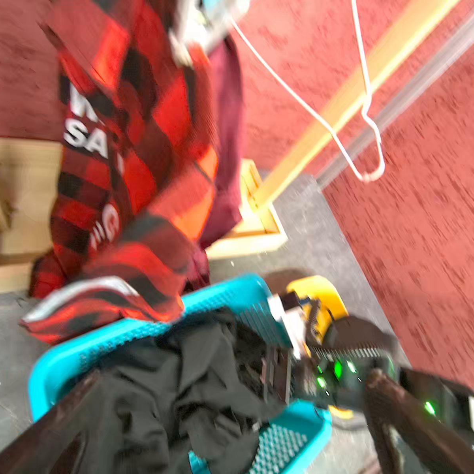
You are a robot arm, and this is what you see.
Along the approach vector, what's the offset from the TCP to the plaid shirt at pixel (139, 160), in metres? Roughly 0.143 m ahead of the tips.
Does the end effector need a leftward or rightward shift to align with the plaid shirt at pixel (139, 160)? Left, I think.
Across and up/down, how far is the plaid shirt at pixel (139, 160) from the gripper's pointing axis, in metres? You'd move 0.073 m left and 0.044 m up.
